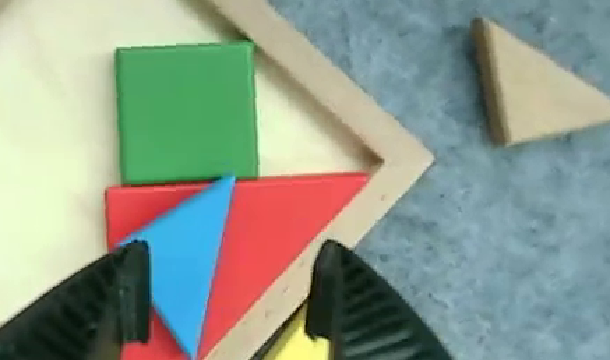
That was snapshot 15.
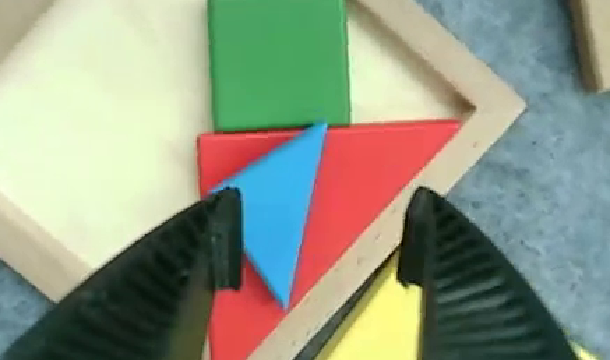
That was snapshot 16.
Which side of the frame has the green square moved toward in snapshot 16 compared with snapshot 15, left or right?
Right.
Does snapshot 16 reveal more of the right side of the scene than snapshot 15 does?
No.
